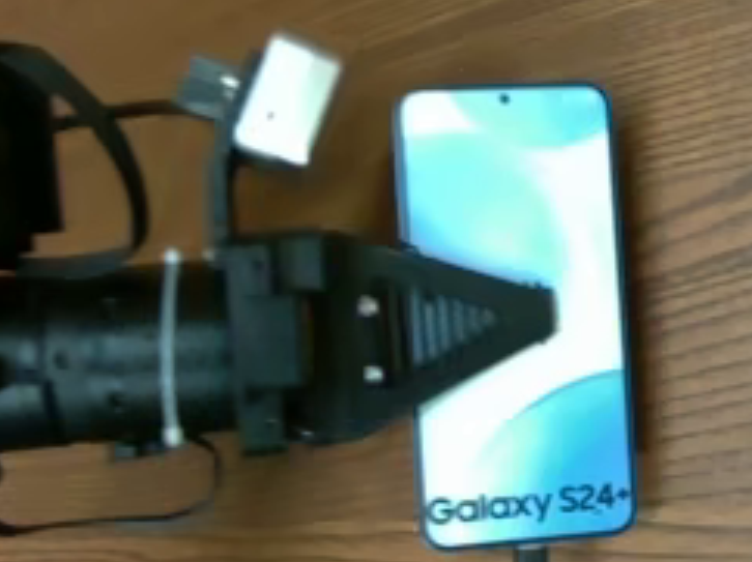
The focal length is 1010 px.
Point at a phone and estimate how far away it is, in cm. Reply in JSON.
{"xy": [501, 144], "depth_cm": 36.1}
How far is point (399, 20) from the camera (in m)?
0.449
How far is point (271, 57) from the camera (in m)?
0.319
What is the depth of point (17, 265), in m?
0.309
